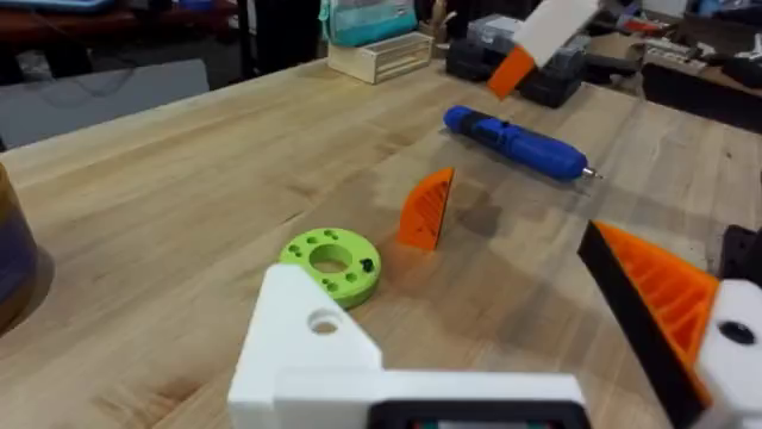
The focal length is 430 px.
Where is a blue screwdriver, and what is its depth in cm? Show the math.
Pixel: (525, 147)
Edge pixels: (448, 110), (599, 178)
Size in pixels = sqrt((599 - 448)^2 + (178 - 110)^2) = 166 px
Real size ≈ 22.8 cm
Distance = focal length * real size / size in pixels = 430 * 22.8 / 166 = 59.1 cm
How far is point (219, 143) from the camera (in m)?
0.56
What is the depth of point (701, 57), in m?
1.76
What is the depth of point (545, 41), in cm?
31.8
